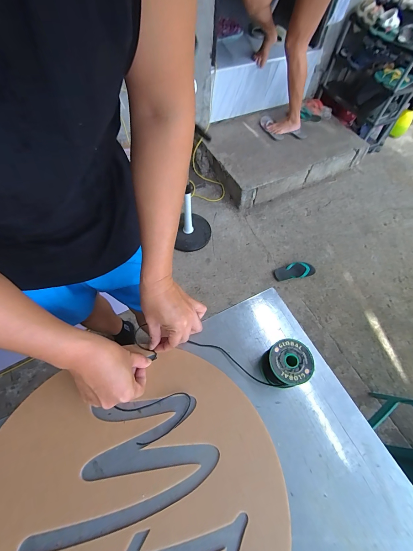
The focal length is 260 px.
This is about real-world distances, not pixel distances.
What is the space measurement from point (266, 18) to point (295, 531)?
1929mm

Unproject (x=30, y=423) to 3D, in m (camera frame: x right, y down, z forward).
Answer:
(-0.276, 0.232, 0.402)

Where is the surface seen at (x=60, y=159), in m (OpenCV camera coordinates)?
(-0.139, -0.111, 0.245)

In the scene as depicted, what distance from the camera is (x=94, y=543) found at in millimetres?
341

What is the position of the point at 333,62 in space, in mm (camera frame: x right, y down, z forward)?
(852, -1425, 1717)

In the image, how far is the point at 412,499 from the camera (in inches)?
14.93

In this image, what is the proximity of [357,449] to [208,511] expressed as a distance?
0.816 ft

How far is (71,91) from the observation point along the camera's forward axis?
205mm

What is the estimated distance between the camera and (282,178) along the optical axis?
1.539m

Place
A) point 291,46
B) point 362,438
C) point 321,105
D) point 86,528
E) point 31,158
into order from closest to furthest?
point 31,158 < point 86,528 < point 362,438 < point 291,46 < point 321,105

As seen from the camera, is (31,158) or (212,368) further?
(212,368)

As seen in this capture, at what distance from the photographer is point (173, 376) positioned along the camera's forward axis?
0.444m

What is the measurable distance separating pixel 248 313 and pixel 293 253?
1085 mm

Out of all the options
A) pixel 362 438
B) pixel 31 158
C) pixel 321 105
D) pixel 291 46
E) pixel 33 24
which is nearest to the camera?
pixel 33 24

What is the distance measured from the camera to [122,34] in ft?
0.642

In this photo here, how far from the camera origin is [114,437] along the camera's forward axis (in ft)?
1.309

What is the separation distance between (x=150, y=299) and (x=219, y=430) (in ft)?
0.772

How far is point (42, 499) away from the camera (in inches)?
14.27

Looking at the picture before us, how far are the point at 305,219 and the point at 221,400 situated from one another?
1.438 meters

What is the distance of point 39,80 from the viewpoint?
0.193m

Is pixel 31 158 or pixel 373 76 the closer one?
pixel 31 158

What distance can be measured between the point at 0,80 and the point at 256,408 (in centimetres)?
49.6

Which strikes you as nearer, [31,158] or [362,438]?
[31,158]
